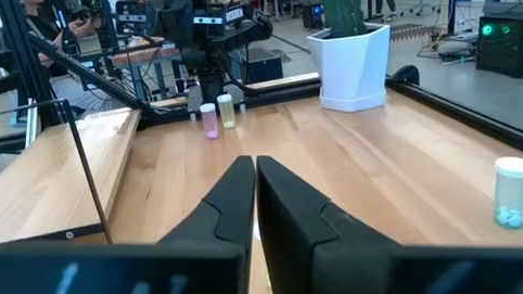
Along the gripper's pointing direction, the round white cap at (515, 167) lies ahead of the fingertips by 17 cm.
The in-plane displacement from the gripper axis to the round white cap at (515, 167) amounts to 25 cm to the right and 10 cm down.
